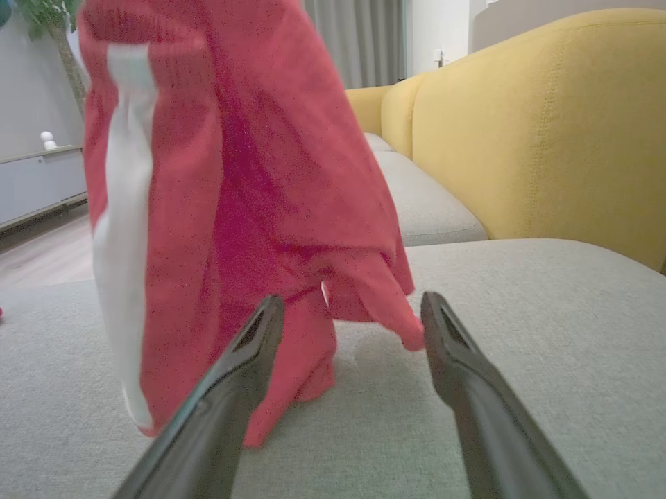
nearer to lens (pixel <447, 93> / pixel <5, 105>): Pixel <447, 93>
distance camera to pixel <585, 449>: 18.4 centimetres
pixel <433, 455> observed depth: 19.1 centimetres
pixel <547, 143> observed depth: 55.0 centimetres
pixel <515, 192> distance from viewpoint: 61.9 centimetres
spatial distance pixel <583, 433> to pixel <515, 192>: 51.1 centimetres
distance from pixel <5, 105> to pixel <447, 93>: 309.8 centimetres
